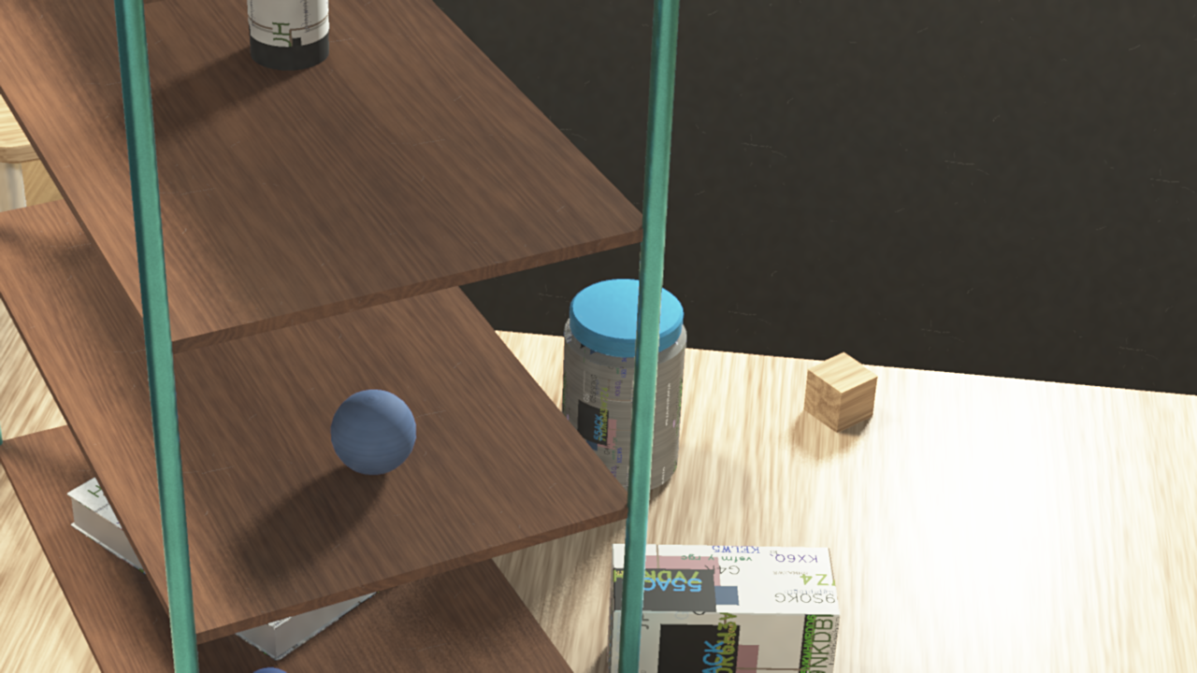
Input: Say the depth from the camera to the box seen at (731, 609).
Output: 1.35 meters, roughly.
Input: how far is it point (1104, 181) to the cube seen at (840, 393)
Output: I get 0.49 meters.
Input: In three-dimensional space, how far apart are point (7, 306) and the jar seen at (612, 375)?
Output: Somewhere around 0.39 meters.
